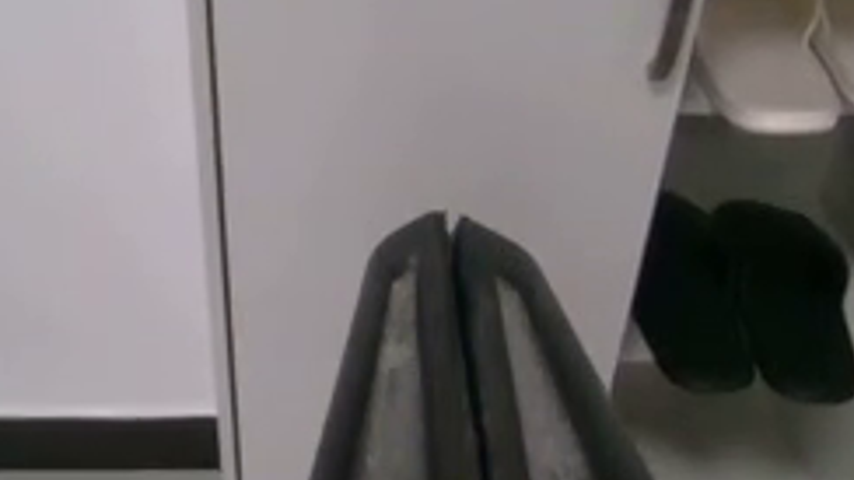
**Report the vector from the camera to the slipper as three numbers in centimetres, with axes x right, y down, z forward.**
(31.2, -3.4, 82.6)

